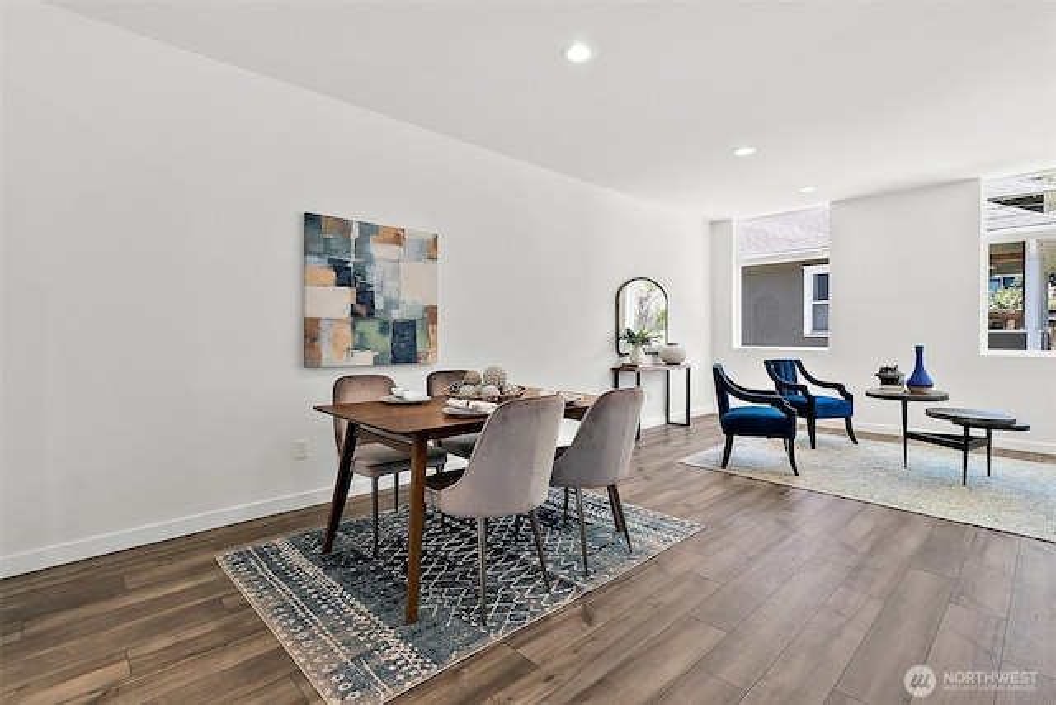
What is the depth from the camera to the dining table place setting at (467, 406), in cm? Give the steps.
Edges: (446, 402), (499, 406)
Actual size across the view ~ 24.6 cm
Size in the image = sqrt((499 - 446)**2 + (406 - 402)**2) = 53 px
Focal length ~ 510 px
Depth = focal length * actual size / size in the image = 510 * 24.6 / 53 = 236.7 cm
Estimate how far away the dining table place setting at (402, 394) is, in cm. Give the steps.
Edges: (381, 397), (430, 399)
Actual size across the view ~ 26.3 cm
Size in the image = sqrt((430 - 381)**2 + (399 - 397)**2) = 49 px
Depth = focal length * actual size / size in the image = 510 * 26.3 / 49 = 273.7 cm
